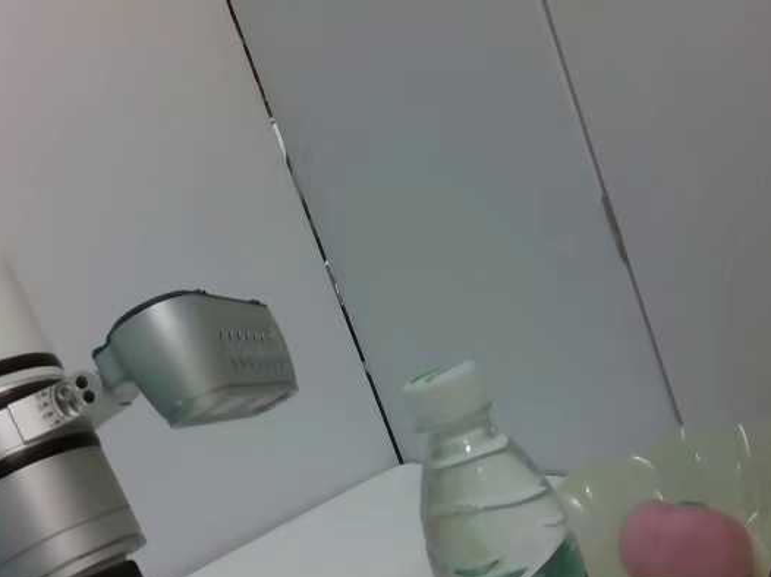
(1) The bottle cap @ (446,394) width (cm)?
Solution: 2.9 cm.
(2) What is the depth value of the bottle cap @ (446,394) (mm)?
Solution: 344 mm.
